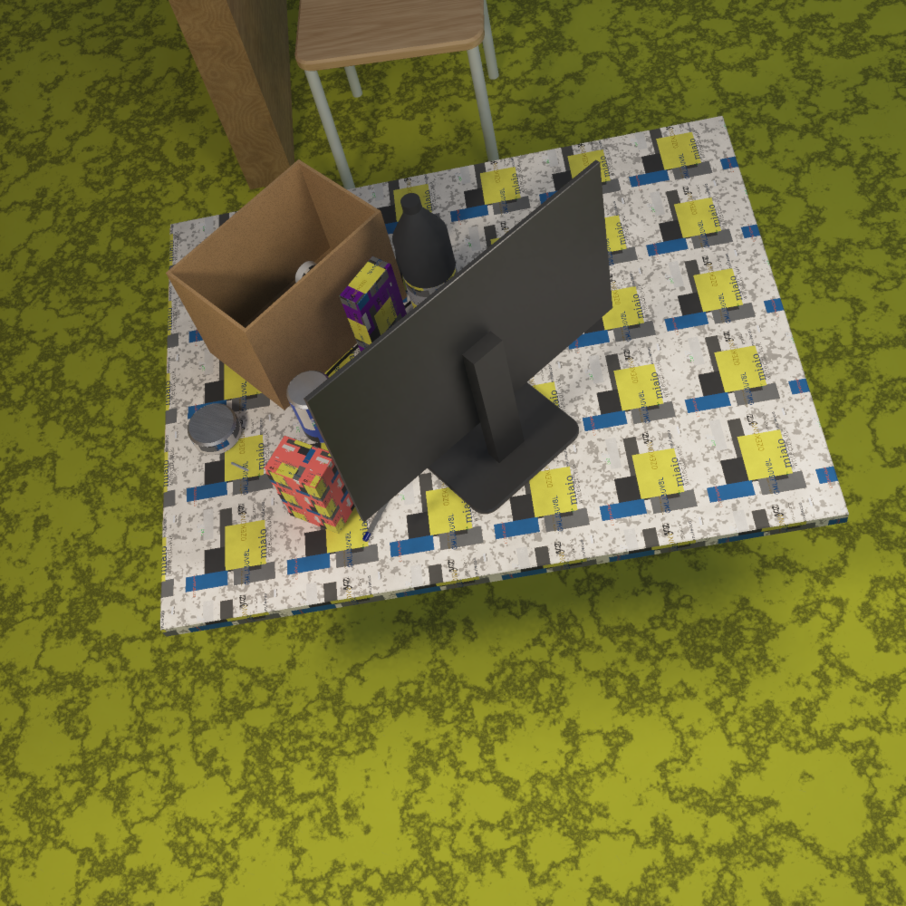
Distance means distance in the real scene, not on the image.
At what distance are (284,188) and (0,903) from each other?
1.478m

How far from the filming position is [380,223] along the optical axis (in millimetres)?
2008

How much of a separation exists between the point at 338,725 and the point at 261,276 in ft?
2.999

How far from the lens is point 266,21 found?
3.284 meters

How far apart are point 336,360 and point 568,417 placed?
0.422 m

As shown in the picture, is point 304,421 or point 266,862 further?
point 266,862

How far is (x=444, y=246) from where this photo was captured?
1925mm

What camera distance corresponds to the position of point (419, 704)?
8.124 ft

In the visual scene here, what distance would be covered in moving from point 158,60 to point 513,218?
6.134 feet

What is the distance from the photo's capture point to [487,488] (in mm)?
1937

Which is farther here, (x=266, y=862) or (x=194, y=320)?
(x=266, y=862)

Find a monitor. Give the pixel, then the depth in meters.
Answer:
(474, 364), 1.731 meters

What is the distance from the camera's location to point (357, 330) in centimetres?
201.5

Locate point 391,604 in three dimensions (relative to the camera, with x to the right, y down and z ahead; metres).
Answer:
(-0.128, 0.318, 2.601)

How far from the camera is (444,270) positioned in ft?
6.427

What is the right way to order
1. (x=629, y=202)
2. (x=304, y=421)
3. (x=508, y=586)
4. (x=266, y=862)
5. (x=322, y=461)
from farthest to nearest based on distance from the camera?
(x=508, y=586), (x=266, y=862), (x=629, y=202), (x=304, y=421), (x=322, y=461)

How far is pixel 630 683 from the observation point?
7.963 ft

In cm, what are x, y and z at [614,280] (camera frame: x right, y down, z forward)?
(27.6, -29.5, 212.1)
